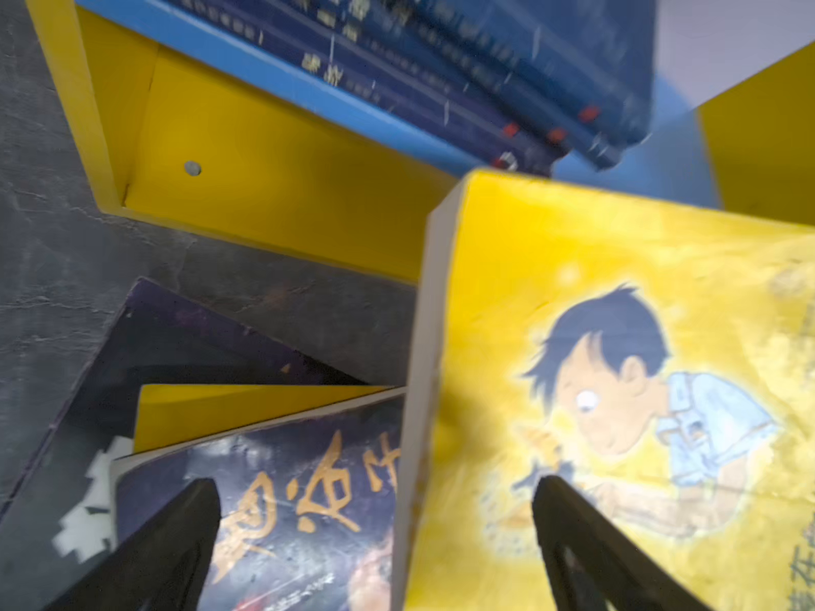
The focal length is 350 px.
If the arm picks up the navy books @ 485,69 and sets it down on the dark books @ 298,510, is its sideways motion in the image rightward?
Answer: No
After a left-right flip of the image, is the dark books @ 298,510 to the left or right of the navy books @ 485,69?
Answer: Right
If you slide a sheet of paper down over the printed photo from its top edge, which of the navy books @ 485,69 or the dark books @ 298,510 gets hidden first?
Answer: The navy books
